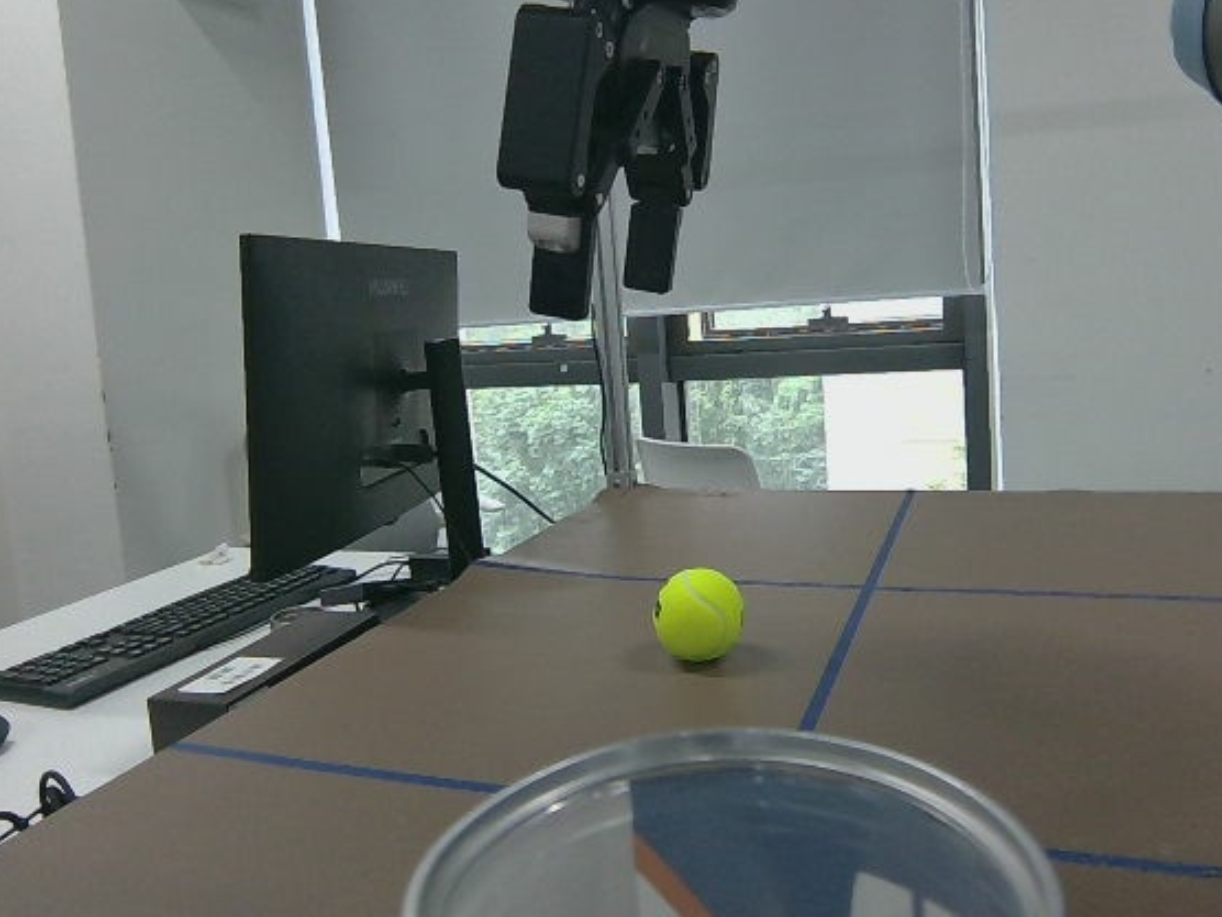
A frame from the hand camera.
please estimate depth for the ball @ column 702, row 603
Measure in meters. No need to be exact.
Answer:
0.73 meters
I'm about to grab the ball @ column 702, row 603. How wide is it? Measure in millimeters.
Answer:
65 millimeters
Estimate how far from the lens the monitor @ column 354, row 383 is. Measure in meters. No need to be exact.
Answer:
1.08 meters
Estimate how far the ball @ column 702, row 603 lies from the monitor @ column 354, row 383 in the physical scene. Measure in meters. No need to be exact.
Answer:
0.52 meters
